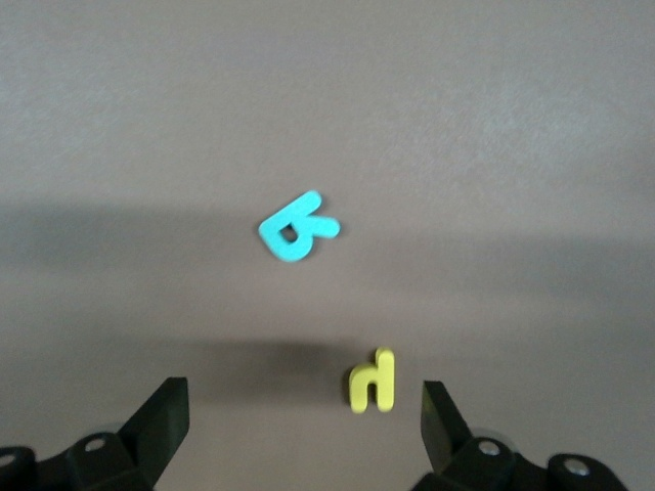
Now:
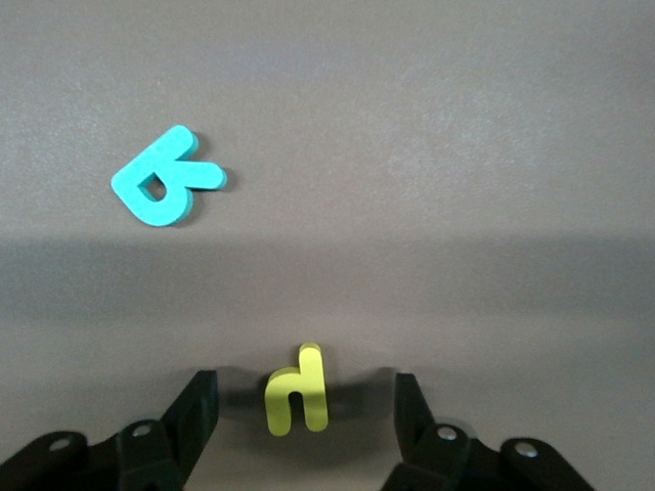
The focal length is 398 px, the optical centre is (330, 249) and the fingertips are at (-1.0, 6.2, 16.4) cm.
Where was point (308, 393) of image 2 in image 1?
[381, 385]
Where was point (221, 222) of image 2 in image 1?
[332, 259]
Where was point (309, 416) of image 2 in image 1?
[381, 401]
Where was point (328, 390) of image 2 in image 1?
[395, 383]
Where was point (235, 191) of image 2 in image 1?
[345, 238]
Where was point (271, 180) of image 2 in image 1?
[371, 232]
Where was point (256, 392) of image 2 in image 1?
[342, 380]
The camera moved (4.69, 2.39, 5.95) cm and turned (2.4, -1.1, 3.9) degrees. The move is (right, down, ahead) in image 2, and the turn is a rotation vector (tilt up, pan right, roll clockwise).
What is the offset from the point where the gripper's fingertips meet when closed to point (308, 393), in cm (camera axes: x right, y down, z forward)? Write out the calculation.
Same point in image 1: (381, 385)
Lens distortion: small
Without the rotation = (381, 385) rotated by (-2.4, 1.1, -3.9) degrees = (400, 400)
Disparity in x = 400 - 308 = 92 px
Pixels from centre = 400 - 330 = 70 px
Depth = (focal length * move right - pixels from centre * move ahead) / disparity = (398 * 4.69 - 70 * 5.95) / 92 = (1866.62 - 416.5) / 92 = 1450.12 / 92 = 15.8 cm
Right of the camera = (x - centre x) * depth / focal length = (308 - 330) * 15.8 / 398 = -0.9 cm
Down from the camera = (y - centre y) * depth / focal length = (393 - 249) * 15.8 / 398 = 5.7 cm
Offset = (right, down, depth) - fingertips = (-0.9, 5.7, 15.8) - (-1.0, 6.2, 16.4) = (0.1, -0.5, -0.6) cm
Between the fingers? yes
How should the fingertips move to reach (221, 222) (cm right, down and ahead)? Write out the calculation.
Same point in image 1: (332, 259)
Lens distortion: small
Without the rotation = (332, 259) rotated by (-2.4, 1.1, -3.9) degrees = (341, 275)
Disparity in x = 341 - 221 = 120 px
Pixels from centre = 341 - 330 = 11 px
Depth = (focal length * move right - pixels from centre * move ahead) / disparity = (398 * 4.69 - 11 * 5.95) / 120 = (1866.62 - 65.45) / 120 = 1801.17 / 120 = 15.0 cm
Right of the camera = (x - centre x) * depth / focal length = (221 - 330) * 15.0 / 398 = -4.1 cm
Down from the camera = (y - centre y) * depth / focal length = (222 - 249) * 15.0 / 398 = -1.0 cm
Offset = (right, down, depth) - fingertips = (-4.1, -1.0, 15.0) - (-1.0, 6.2, 16.4) = (-3.1, -7.2, -1.4) cm
Between the fingers? no
